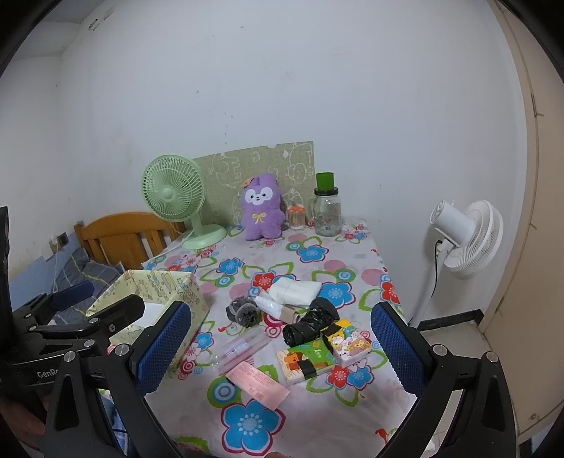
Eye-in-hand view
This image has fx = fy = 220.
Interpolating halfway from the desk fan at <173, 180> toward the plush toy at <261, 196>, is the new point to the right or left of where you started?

Right.

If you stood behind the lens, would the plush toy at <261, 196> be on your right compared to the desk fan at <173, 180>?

Yes.

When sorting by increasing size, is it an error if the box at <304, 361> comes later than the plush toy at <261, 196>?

Yes.

